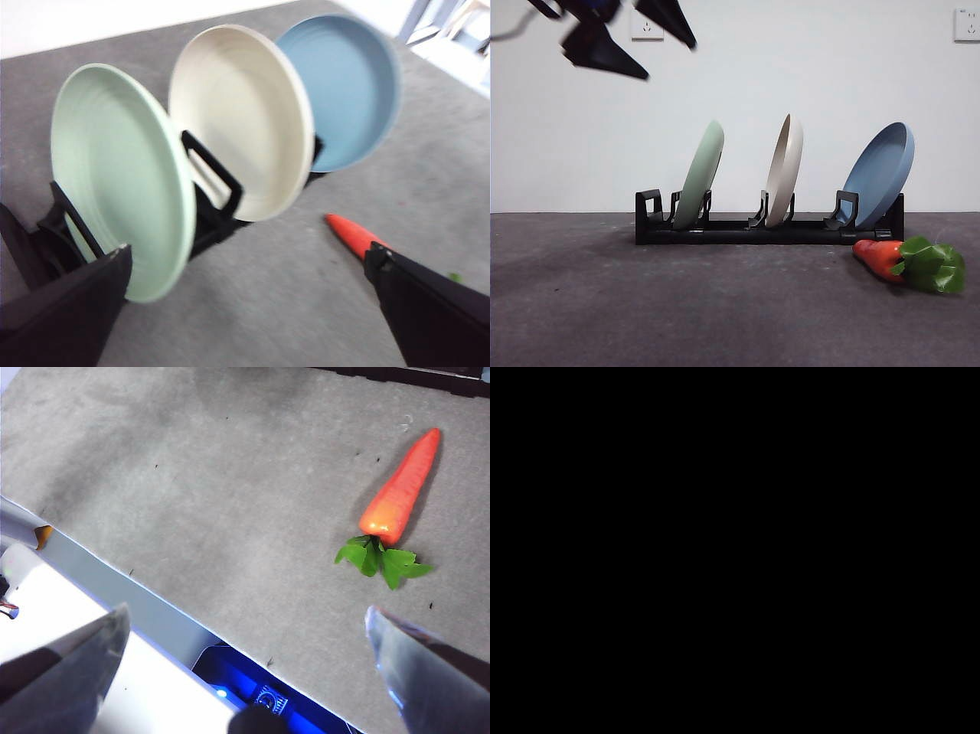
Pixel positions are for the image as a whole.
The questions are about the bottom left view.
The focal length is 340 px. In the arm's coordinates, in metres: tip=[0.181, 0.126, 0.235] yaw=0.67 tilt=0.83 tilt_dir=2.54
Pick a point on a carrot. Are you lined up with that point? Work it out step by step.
Carrot: at (403, 490)
Spot straight below the gripper: (323, 668)
Offset right in the picture ≈ 0.093 m
Offset up in the picture ≈ 0.156 m
Picture right, in the arm's axes = (cos(yaw), sin(yaw)) = (cos(0.67), sin(0.67)) = (0.784, 0.621)
Picture up, in the arm's axes = (-sin(yaw), cos(yaw)) = (-0.621, 0.784)
Move = offset right × picture right + offset up × picture up = 0.093 × (0.784, 0.621) + 0.156 × (-0.621, 0.784) = (-0.024, 0.180) m
Goal = tip + move = (0.181, 0.126) + (-0.024, 0.180) = (0.157, 0.306) m
Distance to move = √((-0.024)² + 0.180²) = 0.182 m
Lined up (within 0.02 m)? 0.182 ≥ 0.02, so no
